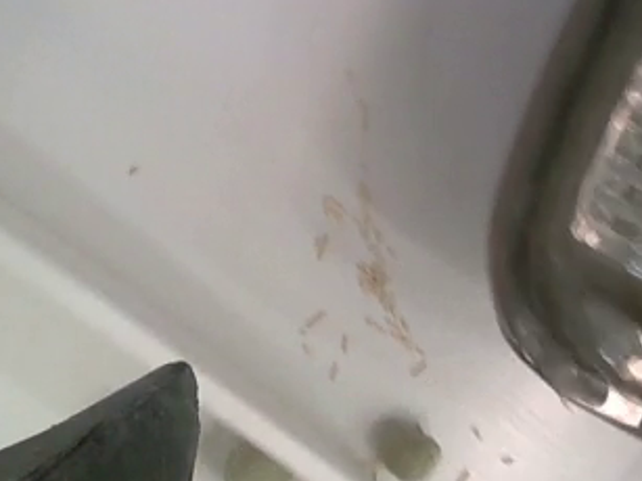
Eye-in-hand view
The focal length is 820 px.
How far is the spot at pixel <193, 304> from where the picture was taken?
12.5 inches.
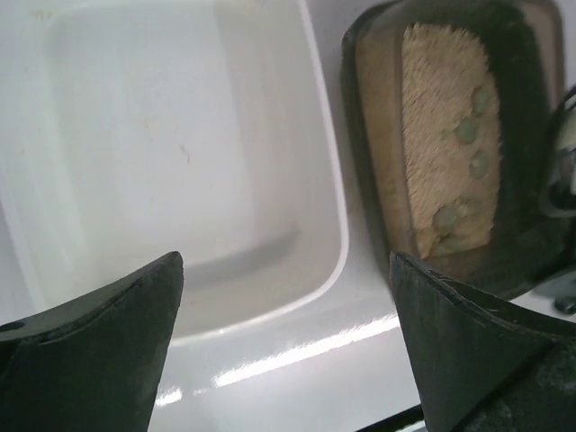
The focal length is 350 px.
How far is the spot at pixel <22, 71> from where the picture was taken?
13.1 inches.
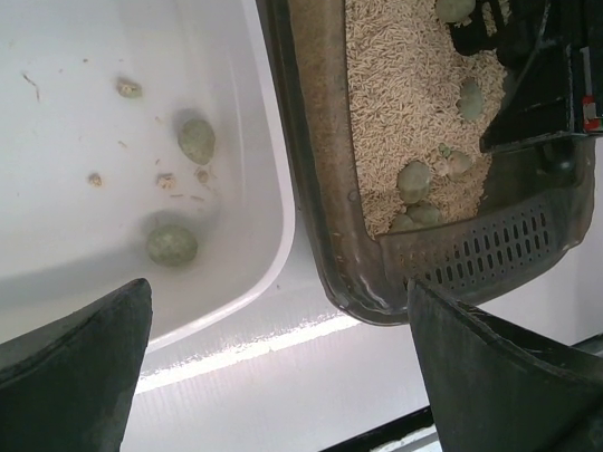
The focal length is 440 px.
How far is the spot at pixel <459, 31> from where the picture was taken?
14.4 inches.
